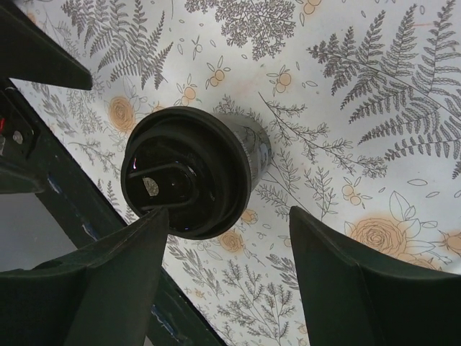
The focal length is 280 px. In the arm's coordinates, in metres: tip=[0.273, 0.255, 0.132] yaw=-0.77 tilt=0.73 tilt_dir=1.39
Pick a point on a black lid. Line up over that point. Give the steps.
Black lid: pixel (184, 165)
Spot straight below the gripper: (245, 198)
Offset right in the picture ≈ -0.033 m
Offset up in the picture ≈ 0.020 m
Picture right, in the arm's axes = (cos(yaw), sin(yaw)) = (cos(-0.77), sin(-0.77)) = (0.718, -0.696)
Picture up, in the arm's axes = (-sin(yaw), cos(yaw)) = (0.696, 0.718)
Move = offset right · picture right + offset up · picture up = -0.033 · (0.718, -0.696) + 0.020 · (0.696, 0.718) = (-0.010, 0.037) m
New position = tip + move = (0.273, 0.255) + (-0.010, 0.037) = (0.263, 0.292) m
Distance to move = √((-0.010)² + 0.037²) = 0.038 m
Lined up to begin with (within 0.02 m)? 0.038 ≥ 0.02, so no
